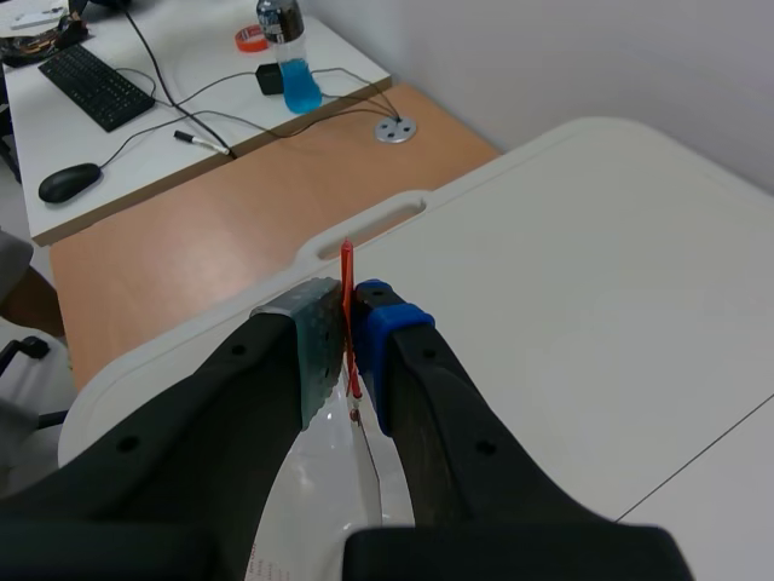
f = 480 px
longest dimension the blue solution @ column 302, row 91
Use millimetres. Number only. 91
